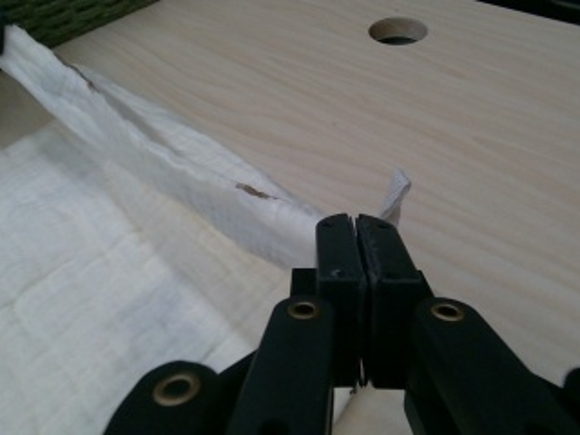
Query: Between the cloth at (156, 154) and point (66, 142), which is at greater depth?
(A) point (66, 142)
(B) the cloth at (156, 154)
Result: (A) point (66, 142)
Query: Between point (55, 251) and point (231, 352), which is at greater depth?
(A) point (55, 251)
(B) point (231, 352)
Result: (A) point (55, 251)
Query: Between point (512, 78) and point (423, 292), which is at greater depth?
(A) point (512, 78)
(B) point (423, 292)
Result: (A) point (512, 78)
Query: Between point (231, 26) and point (58, 414), which is at greater depth?
(A) point (58, 414)
(B) point (231, 26)
Result: (B) point (231, 26)
Query: What is the distance between point (231, 26) and the cloth at (156, 154), measured point to point?
(A) 11 centimetres
(B) 22 centimetres
Result: (B) 22 centimetres
Query: Kindly provide the distance between point (55, 251) and point (66, 142).
(A) 10 centimetres
(B) 41 centimetres
(C) 20 centimetres
Result: (A) 10 centimetres
Query: How far is point (512, 78) located from point (231, 352)?
(A) 26 centimetres
(B) 256 centimetres
(C) 119 centimetres
(D) 55 centimetres
Result: (A) 26 centimetres
